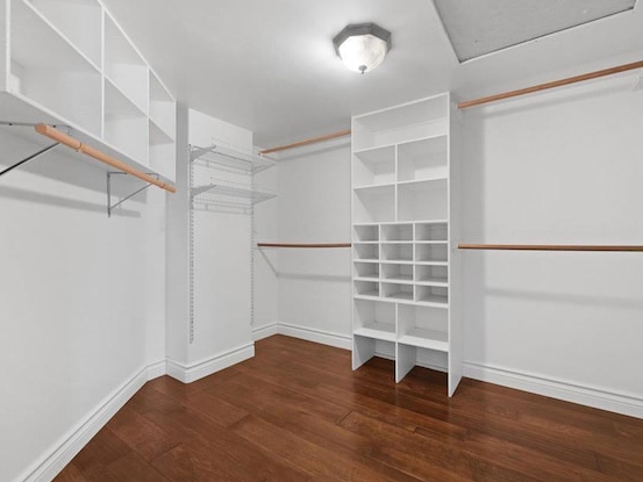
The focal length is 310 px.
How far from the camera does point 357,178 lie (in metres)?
2.66

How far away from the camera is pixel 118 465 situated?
161cm

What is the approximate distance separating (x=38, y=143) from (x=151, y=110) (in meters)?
0.91

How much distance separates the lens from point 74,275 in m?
1.79

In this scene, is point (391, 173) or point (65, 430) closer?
point (65, 430)

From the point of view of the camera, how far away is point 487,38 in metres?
1.69

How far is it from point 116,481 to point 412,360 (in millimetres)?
2082

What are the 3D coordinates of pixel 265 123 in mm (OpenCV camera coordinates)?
(-514, -1106, 2960)

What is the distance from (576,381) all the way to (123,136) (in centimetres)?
327

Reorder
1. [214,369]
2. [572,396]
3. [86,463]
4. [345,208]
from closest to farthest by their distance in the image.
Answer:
[86,463]
[572,396]
[214,369]
[345,208]

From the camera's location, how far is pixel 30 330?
1487 mm

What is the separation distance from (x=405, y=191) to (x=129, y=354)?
96.3 inches

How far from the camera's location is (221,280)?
2779mm

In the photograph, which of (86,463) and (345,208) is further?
(345,208)

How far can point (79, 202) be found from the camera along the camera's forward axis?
1.84 metres

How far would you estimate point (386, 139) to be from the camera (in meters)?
2.83

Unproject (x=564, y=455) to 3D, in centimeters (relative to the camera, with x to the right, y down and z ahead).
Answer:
(125, 111, 150)

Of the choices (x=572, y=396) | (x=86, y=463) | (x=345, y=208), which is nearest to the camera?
(x=86, y=463)

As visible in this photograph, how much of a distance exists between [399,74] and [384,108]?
0.50m

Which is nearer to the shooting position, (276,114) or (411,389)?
(411,389)

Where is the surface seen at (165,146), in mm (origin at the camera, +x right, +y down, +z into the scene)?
(-1120, -682, 2325)

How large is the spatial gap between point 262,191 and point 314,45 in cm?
198

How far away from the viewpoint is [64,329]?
1.70 metres
